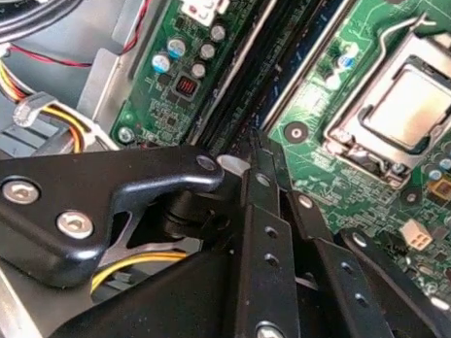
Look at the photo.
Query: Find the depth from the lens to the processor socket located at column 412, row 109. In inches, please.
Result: Depth: 7.1 in.
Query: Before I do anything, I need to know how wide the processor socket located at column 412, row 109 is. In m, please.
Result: Something like 0.067 m.
